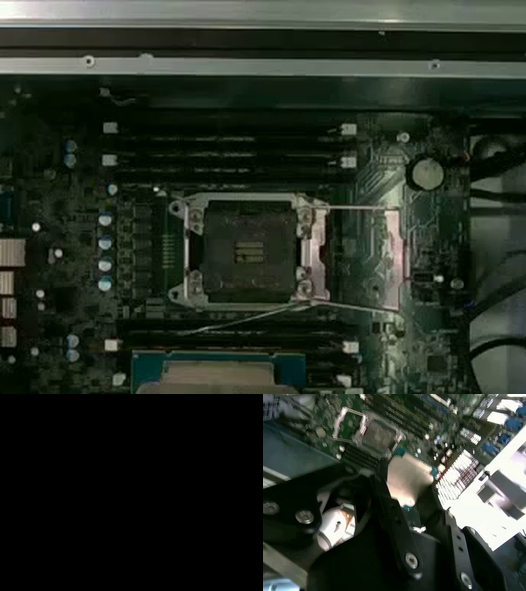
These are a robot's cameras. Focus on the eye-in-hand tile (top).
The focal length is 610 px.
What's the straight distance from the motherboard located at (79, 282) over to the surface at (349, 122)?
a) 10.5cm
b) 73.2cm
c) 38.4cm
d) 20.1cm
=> d
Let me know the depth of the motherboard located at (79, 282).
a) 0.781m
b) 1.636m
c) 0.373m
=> c
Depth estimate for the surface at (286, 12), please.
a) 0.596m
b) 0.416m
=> b
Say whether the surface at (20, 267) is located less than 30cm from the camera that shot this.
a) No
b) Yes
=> a
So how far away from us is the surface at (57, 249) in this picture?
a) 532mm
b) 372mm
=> b
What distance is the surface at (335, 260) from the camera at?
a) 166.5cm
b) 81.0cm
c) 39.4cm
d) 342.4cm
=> c
